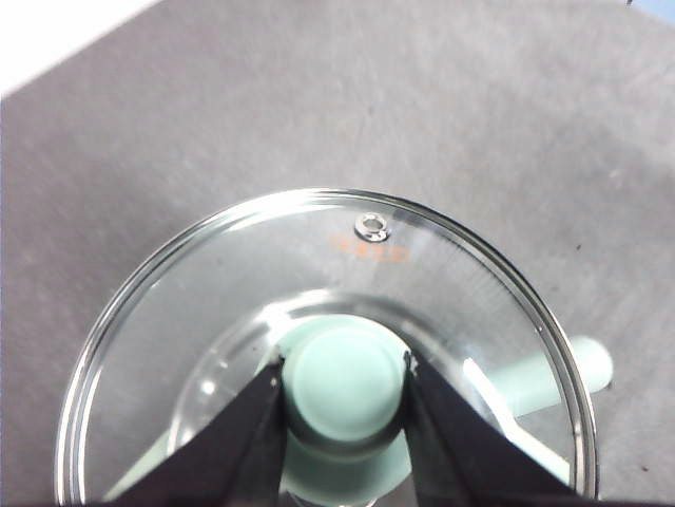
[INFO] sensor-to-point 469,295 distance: 17.6cm
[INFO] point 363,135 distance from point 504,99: 16.7cm
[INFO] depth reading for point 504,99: 52.4cm
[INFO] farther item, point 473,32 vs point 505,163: point 473,32
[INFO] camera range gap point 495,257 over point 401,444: 6.1cm
